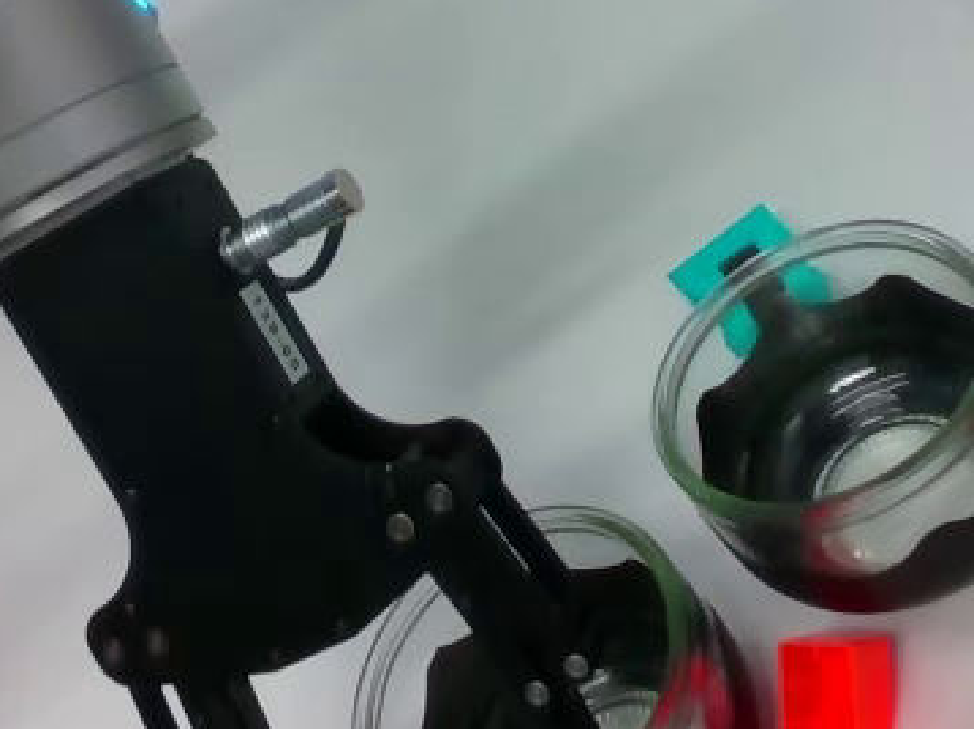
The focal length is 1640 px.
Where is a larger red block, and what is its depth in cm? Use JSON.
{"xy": [836, 681], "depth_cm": 32.2}
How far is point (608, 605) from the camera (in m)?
0.34
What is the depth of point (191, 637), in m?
0.30
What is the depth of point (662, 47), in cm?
51.4
